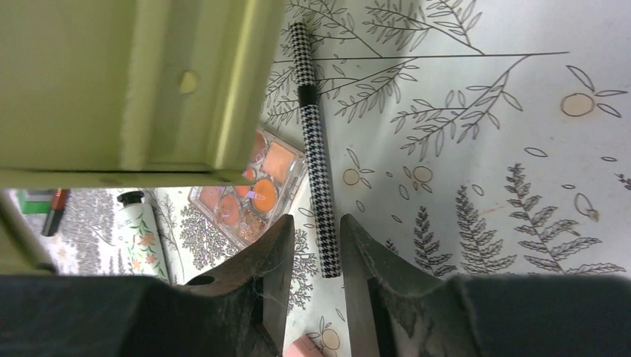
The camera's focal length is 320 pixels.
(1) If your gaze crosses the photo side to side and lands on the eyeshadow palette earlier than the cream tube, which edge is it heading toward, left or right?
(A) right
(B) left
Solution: B
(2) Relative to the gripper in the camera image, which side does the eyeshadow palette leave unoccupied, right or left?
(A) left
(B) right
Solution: B
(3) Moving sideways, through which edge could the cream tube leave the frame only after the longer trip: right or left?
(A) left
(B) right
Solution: B
